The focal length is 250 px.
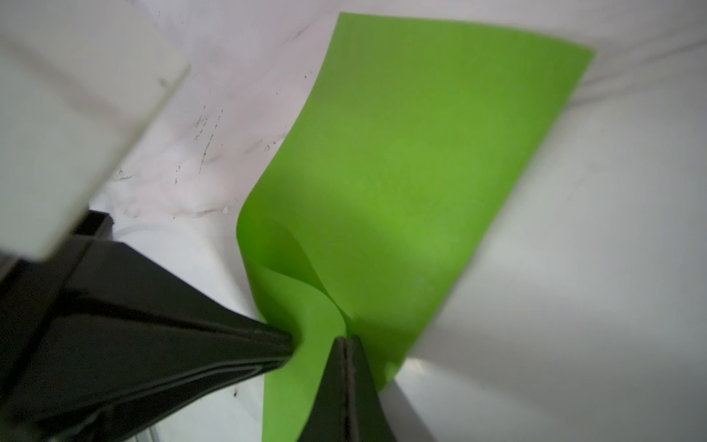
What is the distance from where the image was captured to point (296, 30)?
0.445 feet

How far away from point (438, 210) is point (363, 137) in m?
0.042

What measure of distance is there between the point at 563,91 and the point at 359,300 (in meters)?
0.088

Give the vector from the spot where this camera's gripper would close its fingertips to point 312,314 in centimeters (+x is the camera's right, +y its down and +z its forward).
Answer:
(-1.3, -0.7, 1.4)

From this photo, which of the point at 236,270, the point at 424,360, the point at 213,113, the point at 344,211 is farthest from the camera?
the point at 213,113

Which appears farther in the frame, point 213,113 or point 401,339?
point 213,113

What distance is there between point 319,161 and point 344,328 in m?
0.069

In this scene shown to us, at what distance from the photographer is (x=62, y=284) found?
0.219 ft

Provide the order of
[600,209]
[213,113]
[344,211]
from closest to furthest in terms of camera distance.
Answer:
1. [600,209]
2. [344,211]
3. [213,113]

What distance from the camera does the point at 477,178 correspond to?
0.077 m

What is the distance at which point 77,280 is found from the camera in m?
0.069

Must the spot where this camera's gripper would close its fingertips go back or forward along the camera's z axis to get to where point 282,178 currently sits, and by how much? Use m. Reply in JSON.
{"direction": "forward", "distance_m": 0.036}

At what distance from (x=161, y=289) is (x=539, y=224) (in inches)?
4.65

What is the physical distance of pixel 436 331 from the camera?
0.082 metres

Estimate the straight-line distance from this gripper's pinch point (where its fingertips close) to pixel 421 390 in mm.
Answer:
30

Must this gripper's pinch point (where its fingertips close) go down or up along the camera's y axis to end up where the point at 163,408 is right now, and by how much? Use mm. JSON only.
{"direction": "down", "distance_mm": 21}

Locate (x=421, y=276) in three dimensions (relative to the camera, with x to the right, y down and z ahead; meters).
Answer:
(0.026, 0.021, 0.084)

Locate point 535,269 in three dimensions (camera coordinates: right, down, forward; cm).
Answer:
(5.2, 1.5, 6.8)

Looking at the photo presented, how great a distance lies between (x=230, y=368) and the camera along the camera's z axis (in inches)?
3.65

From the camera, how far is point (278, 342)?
0.106 metres

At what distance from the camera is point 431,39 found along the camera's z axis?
89mm

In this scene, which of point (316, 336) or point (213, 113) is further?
point (213, 113)

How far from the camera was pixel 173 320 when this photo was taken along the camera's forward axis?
8.0 cm

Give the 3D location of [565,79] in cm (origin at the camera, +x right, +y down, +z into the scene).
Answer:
(6.0, -3.3, 6.7)

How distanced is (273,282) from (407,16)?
12.3 centimetres

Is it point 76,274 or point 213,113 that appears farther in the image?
point 213,113

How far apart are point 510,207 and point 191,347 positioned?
108 mm
